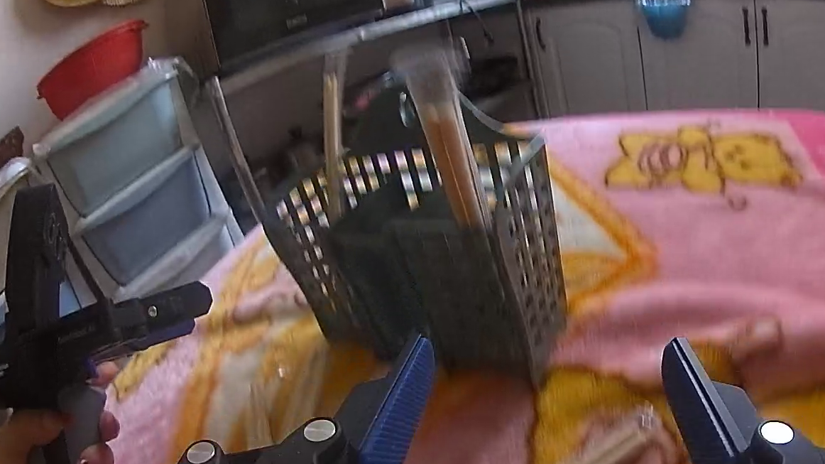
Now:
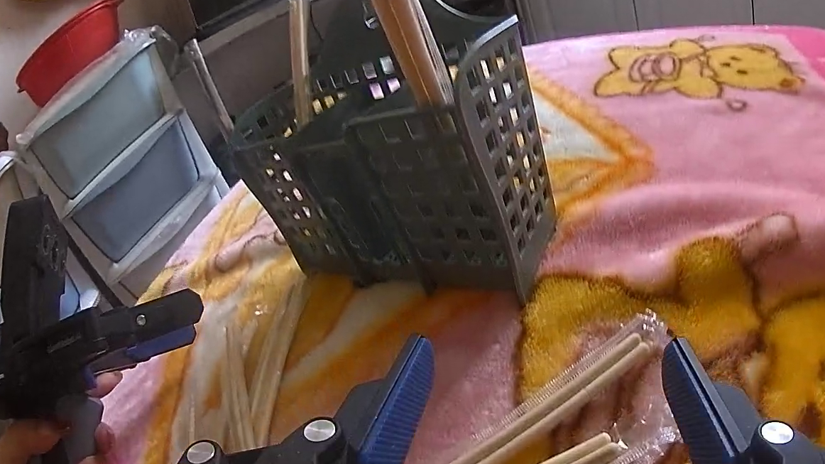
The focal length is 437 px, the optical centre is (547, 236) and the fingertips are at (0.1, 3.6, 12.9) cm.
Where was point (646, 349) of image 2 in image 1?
[643, 441]
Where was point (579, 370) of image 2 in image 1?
[585, 456]
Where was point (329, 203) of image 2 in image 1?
[360, 286]
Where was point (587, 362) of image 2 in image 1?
[592, 449]
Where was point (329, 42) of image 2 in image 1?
[363, 128]
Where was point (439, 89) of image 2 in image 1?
[477, 213]
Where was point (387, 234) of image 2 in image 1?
[414, 319]
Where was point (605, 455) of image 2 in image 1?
out of view
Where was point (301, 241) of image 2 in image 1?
[327, 312]
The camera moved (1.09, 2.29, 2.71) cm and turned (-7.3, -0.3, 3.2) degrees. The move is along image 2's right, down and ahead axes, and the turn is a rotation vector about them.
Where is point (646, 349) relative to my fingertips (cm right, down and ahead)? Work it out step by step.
Same point in image 1: (643, 441)
Lens distortion: too large to triangulate
Depth: about 17.1 cm
Right of the camera: about 4.0 cm
Down from the camera: about 4.6 cm
From the fingertips = (right, down, depth) - fingertips = (4.0, 4.6, 17.1) - (0.1, 3.6, 12.9) = (3.9, 1.0, 4.2) cm
Would the fingertips close on that exact spot? no
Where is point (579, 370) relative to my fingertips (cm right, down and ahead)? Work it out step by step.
Same point in image 1: (585, 456)
Lens distortion: too large to triangulate
Depth: about 17.1 cm
Right of the camera: about 1.3 cm
Down from the camera: about 5.4 cm
From the fingertips = (right, down, depth) - fingertips = (1.3, 5.4, 17.1) - (0.1, 3.6, 12.9) = (1.2, 1.8, 4.2) cm
Would the fingertips close on that exact spot? no
